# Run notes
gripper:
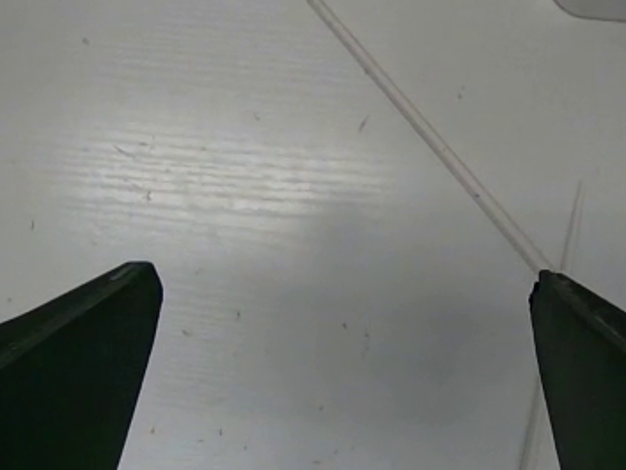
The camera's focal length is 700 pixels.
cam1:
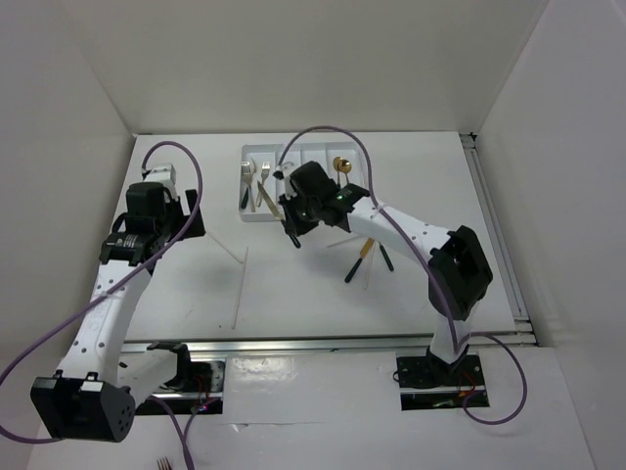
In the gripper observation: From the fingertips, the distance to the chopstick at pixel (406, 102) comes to 8 inches.
